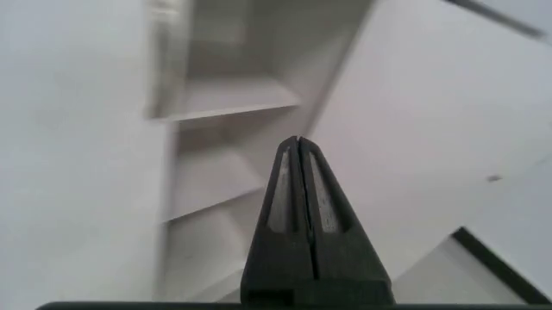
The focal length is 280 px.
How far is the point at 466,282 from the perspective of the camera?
98.9 cm

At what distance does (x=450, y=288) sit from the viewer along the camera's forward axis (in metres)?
0.98
